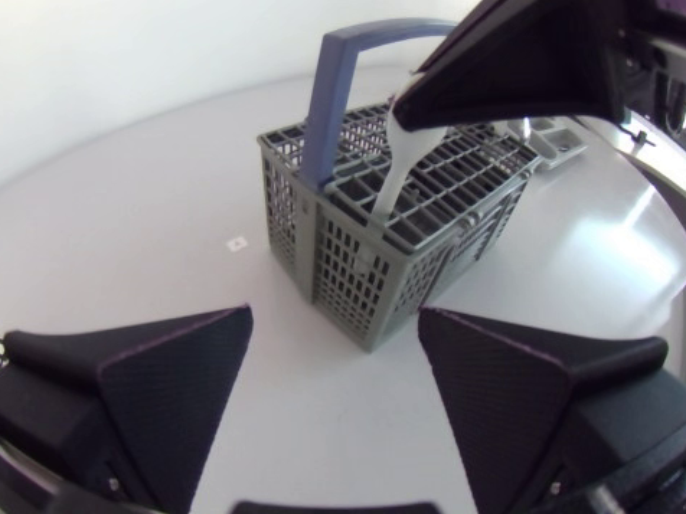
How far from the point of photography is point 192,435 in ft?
0.216

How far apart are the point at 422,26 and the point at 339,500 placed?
0.298 metres

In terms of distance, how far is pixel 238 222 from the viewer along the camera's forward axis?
0.330 metres

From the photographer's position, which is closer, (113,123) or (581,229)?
(581,229)

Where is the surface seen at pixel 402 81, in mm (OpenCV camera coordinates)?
(149, -425, 704)

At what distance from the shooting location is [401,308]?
0.717 ft

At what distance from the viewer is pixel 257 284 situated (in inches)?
11.11

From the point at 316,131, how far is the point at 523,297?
270 mm

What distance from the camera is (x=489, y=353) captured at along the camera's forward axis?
2.66 inches

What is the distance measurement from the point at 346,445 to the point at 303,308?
11.8cm

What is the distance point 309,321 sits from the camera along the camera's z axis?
0.864 ft

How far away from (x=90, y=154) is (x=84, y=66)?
0.505 ft

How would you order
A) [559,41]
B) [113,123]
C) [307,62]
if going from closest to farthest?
[559,41]
[113,123]
[307,62]

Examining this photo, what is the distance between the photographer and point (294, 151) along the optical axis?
21.4 cm

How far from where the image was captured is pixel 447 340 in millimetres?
90

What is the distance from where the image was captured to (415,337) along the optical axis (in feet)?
0.864

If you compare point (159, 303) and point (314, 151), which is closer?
point (314, 151)

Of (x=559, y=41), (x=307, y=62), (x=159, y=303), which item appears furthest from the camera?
(x=307, y=62)

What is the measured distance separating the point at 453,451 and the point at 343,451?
8.0 cm

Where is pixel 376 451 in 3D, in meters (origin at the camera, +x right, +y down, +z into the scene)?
(0.024, 0.136, 0.199)

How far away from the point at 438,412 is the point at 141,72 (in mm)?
639

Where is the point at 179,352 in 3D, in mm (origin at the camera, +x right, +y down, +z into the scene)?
(-35, 21, 63)
